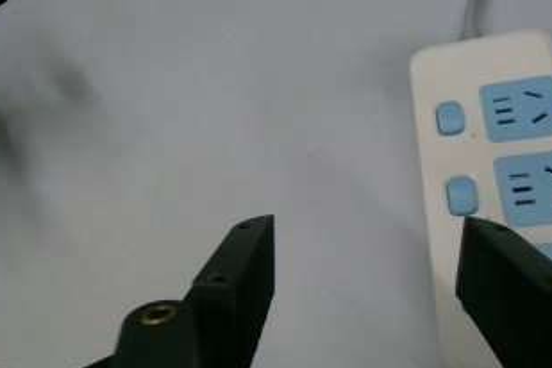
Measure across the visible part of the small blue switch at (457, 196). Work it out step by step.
Real size ~ 1.2 cm
Edge pixels: (447, 198), (475, 193)
Size in pixels = sqrt((475 - 447)**2 + (198 - 193)**2) = 28 px
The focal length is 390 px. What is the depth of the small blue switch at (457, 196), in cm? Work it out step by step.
Depth = focal length * real size / size in pixels = 390 * 1.2 / 28 = 16.7 cm
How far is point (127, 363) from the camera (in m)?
0.06
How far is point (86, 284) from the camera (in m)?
0.24
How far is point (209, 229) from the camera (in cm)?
23.1
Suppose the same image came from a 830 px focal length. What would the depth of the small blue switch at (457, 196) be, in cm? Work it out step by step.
Depth = focal length * real size / size in pixels = 830 * 1.2 / 28 = 35.6 cm
